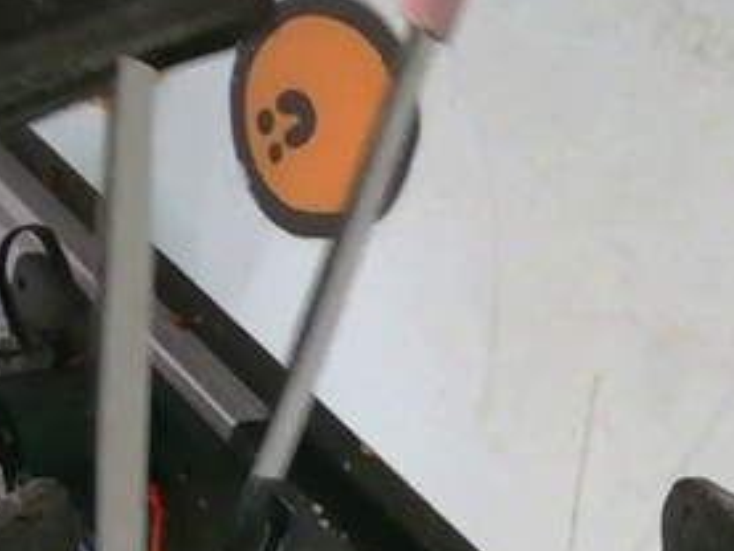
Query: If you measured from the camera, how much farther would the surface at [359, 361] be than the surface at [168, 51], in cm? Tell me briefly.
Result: The surface at [359, 361] sits 24.9 centimeters further back.
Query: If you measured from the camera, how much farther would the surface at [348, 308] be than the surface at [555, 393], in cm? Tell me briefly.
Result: The surface at [348, 308] sits 5.9 centimeters further back.
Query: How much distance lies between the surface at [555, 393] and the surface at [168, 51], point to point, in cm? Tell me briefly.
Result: That's roughly 21.7 centimeters.
